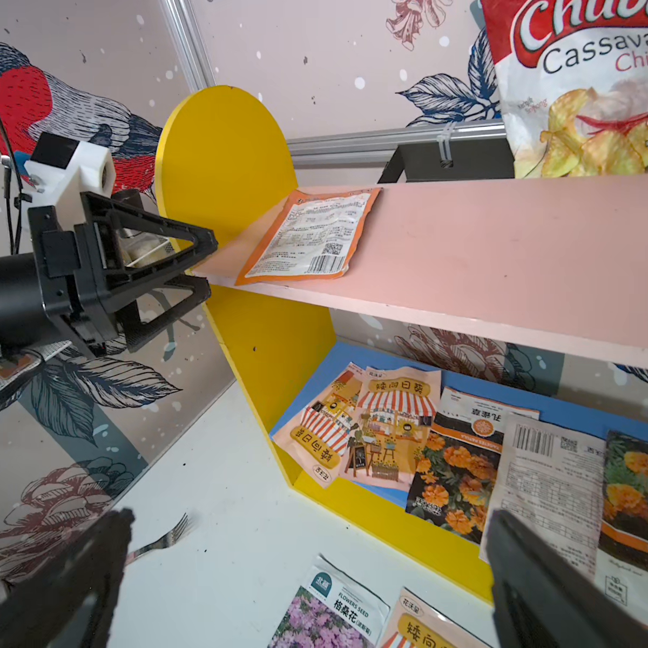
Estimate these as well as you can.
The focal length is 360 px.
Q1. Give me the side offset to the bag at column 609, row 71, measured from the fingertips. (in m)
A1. Should be 0.255 meters to the right.

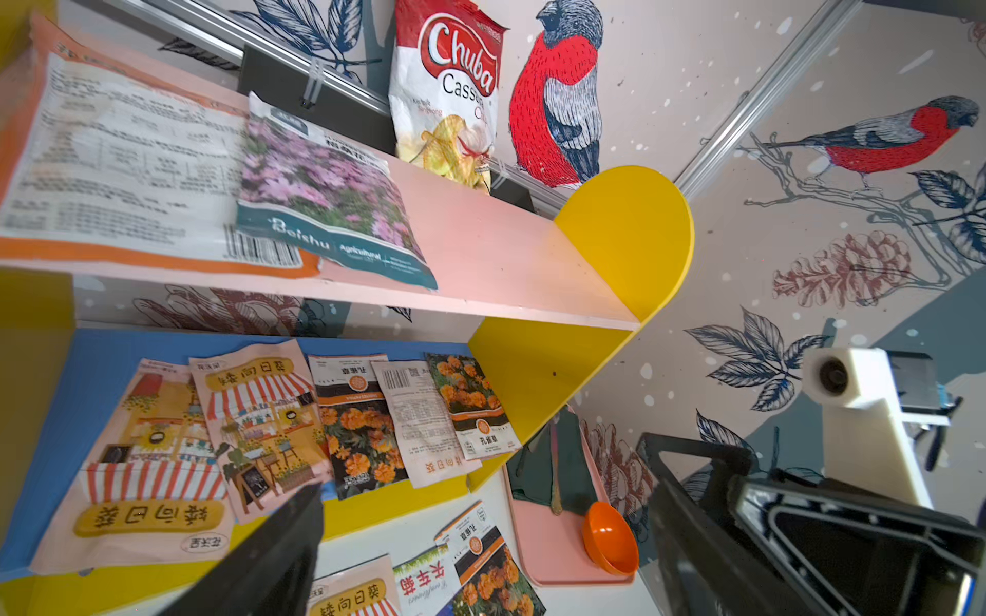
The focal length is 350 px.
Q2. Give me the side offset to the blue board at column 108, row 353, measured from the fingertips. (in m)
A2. Should be 0.366 meters to the left.

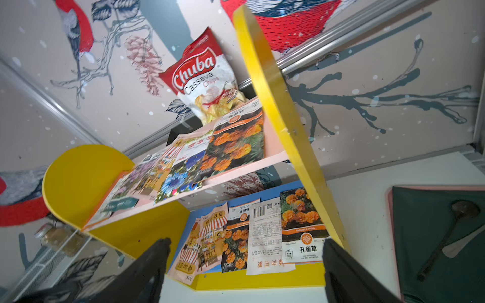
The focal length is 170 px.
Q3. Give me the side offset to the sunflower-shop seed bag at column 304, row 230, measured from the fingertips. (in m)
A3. Should be 0.134 meters to the right.

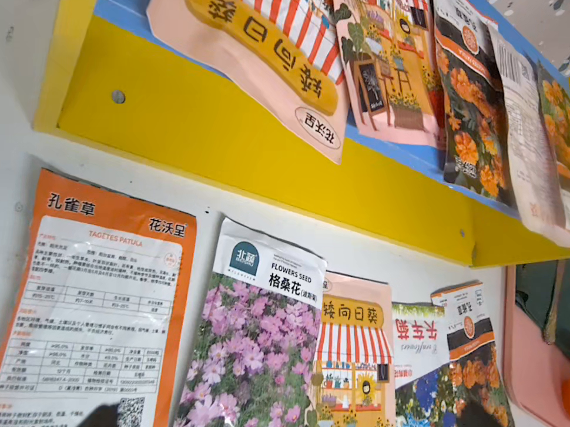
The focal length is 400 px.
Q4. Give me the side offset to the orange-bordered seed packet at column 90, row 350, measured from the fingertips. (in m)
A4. Should be 0.122 meters to the left.

